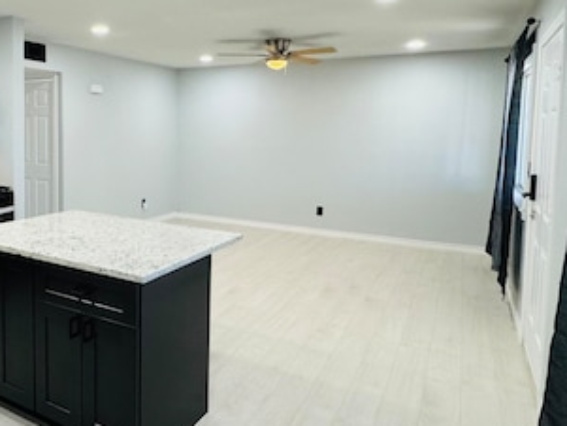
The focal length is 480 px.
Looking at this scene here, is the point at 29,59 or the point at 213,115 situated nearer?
the point at 29,59

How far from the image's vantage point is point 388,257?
6141 mm

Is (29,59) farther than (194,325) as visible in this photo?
Yes

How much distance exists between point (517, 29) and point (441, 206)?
7.55 feet

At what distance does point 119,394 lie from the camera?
6.57 ft

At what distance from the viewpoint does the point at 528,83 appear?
4277mm

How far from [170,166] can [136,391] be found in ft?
19.4

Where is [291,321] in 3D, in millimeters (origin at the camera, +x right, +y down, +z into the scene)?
(-3, 813, 3929)

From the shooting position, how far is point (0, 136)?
3852 millimetres

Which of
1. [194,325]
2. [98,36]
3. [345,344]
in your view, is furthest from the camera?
[98,36]

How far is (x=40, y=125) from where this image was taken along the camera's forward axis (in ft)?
17.6

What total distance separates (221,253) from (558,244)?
3479mm

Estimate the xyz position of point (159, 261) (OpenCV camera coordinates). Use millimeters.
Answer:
(-531, 199, 1975)

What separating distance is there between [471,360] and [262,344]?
131 cm

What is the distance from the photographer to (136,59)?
6332 mm

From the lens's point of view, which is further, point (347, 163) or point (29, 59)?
point (347, 163)

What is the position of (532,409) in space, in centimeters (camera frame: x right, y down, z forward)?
(122, 100, 307)

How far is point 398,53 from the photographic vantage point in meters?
6.36

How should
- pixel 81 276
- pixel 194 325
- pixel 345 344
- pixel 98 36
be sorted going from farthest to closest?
pixel 98 36 → pixel 345 344 → pixel 194 325 → pixel 81 276

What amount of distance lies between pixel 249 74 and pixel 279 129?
0.93 meters

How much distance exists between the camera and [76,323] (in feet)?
6.64

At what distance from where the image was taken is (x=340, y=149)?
22.5 ft

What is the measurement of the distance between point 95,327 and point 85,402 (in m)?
0.37
